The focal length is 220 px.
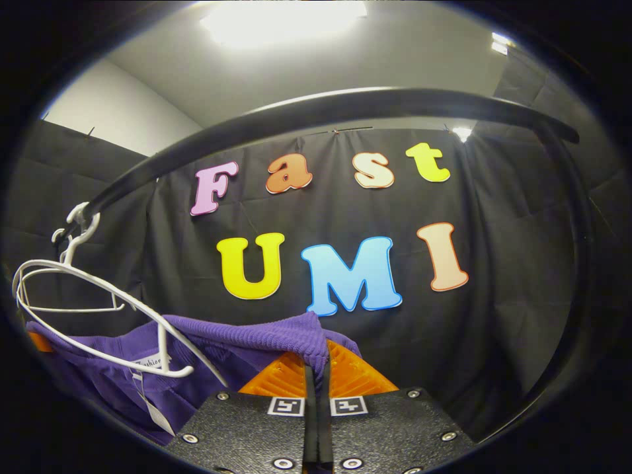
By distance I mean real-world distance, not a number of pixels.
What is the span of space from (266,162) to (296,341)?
105.9 cm

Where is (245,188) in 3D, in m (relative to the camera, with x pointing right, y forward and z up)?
(-0.345, 0.978, 0.270)

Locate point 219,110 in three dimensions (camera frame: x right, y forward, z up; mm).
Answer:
(-1138, 1895, 1715)

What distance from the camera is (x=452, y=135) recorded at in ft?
2.954

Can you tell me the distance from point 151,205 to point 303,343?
1313 millimetres

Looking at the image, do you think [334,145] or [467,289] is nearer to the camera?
[467,289]

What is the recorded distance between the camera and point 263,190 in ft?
3.148

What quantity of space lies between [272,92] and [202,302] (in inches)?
92.44

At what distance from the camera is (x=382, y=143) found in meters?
0.952

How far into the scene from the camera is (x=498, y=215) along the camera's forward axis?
0.611m

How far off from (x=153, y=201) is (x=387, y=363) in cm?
149.9

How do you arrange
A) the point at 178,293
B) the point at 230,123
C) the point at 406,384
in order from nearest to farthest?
the point at 230,123, the point at 406,384, the point at 178,293

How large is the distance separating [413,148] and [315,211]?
632 mm

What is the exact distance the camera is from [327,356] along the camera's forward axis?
10.6 centimetres

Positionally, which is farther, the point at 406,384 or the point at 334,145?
the point at 334,145

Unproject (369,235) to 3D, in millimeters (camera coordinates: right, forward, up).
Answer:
(211, 813, 9)

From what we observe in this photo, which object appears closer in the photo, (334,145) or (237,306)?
(237,306)

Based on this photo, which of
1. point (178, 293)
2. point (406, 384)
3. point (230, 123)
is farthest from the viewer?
point (178, 293)

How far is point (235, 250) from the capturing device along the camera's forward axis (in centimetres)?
87.8

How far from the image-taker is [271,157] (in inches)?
39.99

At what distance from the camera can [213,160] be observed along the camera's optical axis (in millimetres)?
1063

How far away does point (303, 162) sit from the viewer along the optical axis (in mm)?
973

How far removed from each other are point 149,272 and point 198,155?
3.943ft
